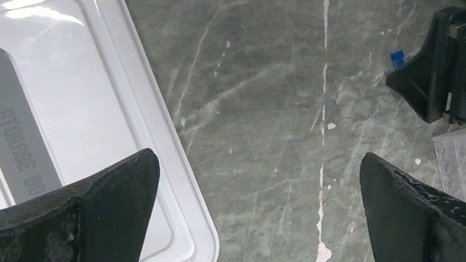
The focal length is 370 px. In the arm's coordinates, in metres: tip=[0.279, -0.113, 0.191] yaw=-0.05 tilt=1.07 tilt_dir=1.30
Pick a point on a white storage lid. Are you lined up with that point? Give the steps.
White storage lid: at (31, 8)
Spot straight below the gripper: (189, 161)
Gap right in the image ~ -0.127 m
Gap up in the image ~ 0.115 m
Image right, in the arm's axes = (cos(yaw), sin(yaw)) = (cos(-0.05), sin(-0.05)) = (0.999, -0.050)
Image up, in the arm's axes = (-sin(yaw), cos(yaw)) = (0.050, 0.999)
Move = gap right * image right + gap up * image up = -0.127 * (0.999, -0.050) + 0.115 * (0.050, 0.999) = (-0.121, 0.121) m
Target = tip + move = (0.279, -0.113) + (-0.121, 0.121) = (0.158, 0.008) m
Distance to move = sqrt((-0.121)**2 + 0.121**2) = 0.171 m
Lined up (within 0.02 m)? 0.171 >= 0.02, so no
